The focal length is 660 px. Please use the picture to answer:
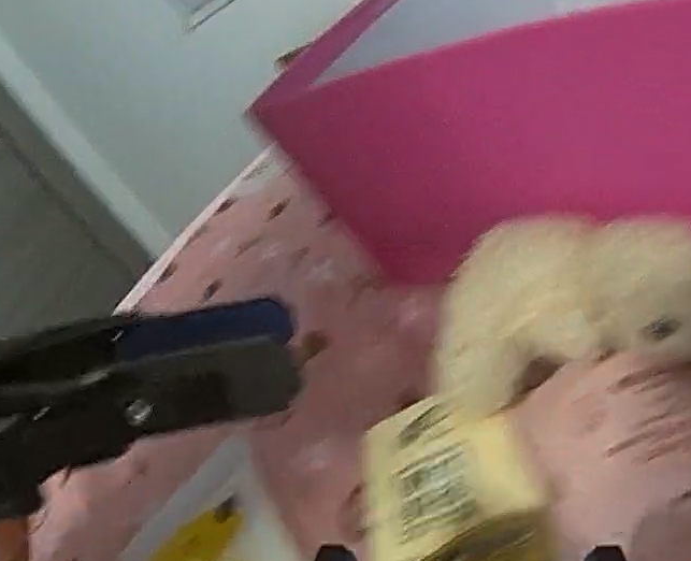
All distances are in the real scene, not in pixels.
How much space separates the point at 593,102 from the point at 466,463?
0.099 m

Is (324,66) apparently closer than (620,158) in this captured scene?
No

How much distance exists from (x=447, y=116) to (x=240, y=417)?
0.106 meters

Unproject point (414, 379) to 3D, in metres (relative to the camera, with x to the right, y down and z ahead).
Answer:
(0.026, 0.037, 0.245)

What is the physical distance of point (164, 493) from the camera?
0.959ft

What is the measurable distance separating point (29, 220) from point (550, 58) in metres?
1.445

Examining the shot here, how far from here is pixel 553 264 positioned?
0.540 feet

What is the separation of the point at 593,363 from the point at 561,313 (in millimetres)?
22

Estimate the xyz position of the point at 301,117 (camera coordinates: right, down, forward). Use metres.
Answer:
(-0.018, -0.060, 0.241)

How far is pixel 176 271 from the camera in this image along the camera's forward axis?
0.498 m

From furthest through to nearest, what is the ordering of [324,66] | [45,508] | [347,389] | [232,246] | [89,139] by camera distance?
[89,139]
[232,246]
[45,508]
[324,66]
[347,389]

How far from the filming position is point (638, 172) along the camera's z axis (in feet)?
0.534

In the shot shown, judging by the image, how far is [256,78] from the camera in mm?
793

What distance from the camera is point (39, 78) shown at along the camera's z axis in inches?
51.87

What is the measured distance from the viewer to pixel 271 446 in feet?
0.874

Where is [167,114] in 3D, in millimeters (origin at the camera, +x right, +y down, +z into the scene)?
(-296, -276, 1038)

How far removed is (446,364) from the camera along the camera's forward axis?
0.175 m

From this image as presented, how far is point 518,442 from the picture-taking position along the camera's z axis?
6.51 inches

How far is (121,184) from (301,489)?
137.1cm

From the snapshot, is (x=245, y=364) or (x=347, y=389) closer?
(x=245, y=364)

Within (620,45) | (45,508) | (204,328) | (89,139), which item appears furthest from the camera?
(89,139)

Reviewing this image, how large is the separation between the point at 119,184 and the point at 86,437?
1438 mm

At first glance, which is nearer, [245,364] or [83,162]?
[245,364]
